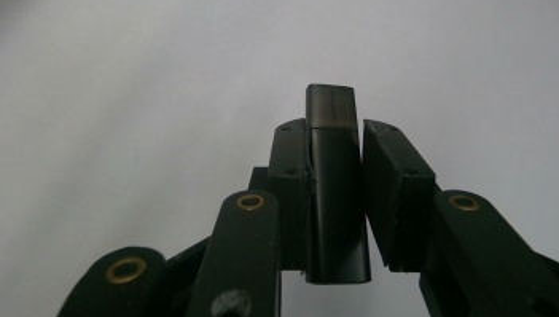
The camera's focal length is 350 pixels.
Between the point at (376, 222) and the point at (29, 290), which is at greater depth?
The point at (29, 290) is the farther one.
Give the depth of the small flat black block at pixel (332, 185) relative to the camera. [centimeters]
The small flat black block at pixel (332, 185) sits about 9.1 centimetres away.
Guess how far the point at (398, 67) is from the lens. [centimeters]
It's 17.6 centimetres away.
